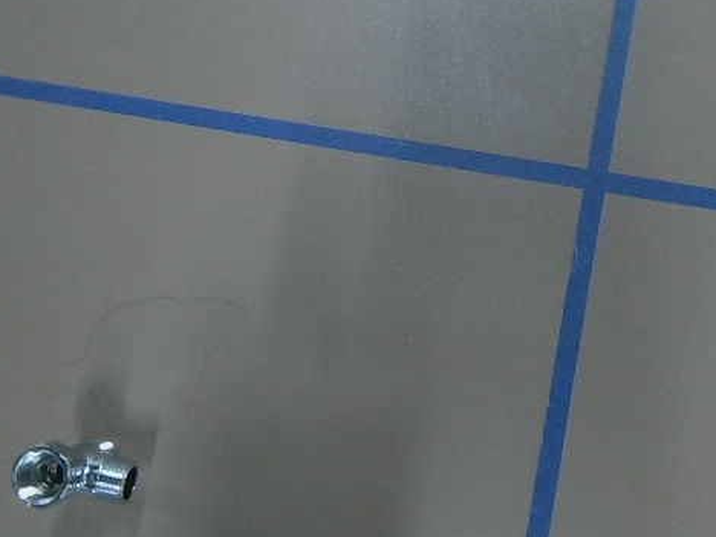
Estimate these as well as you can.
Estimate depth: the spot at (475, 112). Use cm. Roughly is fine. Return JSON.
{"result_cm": 35}
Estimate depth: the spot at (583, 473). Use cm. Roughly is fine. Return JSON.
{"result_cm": 33}
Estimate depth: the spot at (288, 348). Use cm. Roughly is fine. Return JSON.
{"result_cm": 34}
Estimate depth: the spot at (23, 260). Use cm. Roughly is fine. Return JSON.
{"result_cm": 36}
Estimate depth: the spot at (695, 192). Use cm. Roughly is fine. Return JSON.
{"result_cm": 34}
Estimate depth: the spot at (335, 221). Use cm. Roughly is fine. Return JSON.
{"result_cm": 35}
